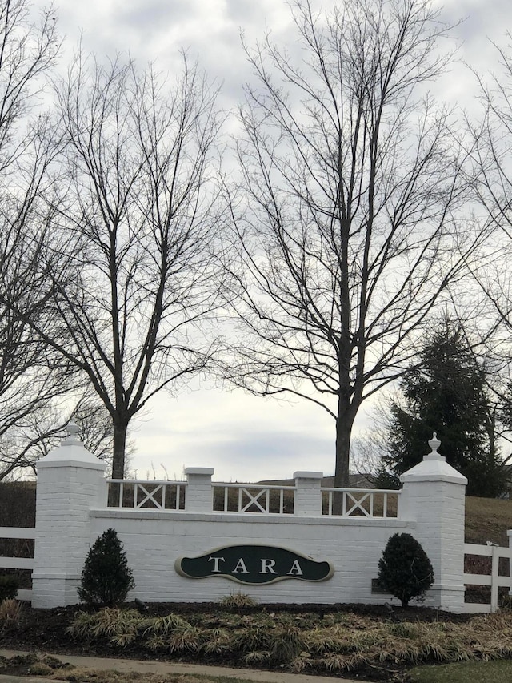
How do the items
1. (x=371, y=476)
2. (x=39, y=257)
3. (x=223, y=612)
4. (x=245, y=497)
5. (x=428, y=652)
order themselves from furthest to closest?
(x=371, y=476)
(x=245, y=497)
(x=39, y=257)
(x=223, y=612)
(x=428, y=652)

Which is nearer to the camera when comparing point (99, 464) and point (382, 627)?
point (382, 627)

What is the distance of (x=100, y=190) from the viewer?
1991 cm

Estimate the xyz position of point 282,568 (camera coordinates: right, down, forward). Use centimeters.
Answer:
(44, 376, 1494)

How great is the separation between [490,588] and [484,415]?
9887mm

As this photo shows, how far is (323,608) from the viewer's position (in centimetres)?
1438

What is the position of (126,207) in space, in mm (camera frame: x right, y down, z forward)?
(-2851, -2948, 19859)

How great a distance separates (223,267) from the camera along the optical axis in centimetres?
1970

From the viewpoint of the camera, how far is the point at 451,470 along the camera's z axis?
15797mm

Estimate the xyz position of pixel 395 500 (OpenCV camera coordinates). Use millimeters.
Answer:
(3958, 4491, 25516)

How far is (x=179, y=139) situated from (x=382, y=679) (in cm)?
1347

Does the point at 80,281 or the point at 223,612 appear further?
the point at 80,281

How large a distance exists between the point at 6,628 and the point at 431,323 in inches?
421

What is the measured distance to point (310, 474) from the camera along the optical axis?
604 inches

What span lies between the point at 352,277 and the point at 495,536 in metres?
8.58

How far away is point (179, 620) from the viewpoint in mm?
11867

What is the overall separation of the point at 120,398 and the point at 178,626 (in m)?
8.03

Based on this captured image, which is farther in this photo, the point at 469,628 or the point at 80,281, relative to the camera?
the point at 80,281

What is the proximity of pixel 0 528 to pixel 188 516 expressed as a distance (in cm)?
312

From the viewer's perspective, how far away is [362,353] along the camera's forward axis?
1864cm

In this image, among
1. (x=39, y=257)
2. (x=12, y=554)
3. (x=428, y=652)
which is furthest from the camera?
(x=12, y=554)

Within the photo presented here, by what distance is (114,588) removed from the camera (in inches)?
532

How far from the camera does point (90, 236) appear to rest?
751 inches
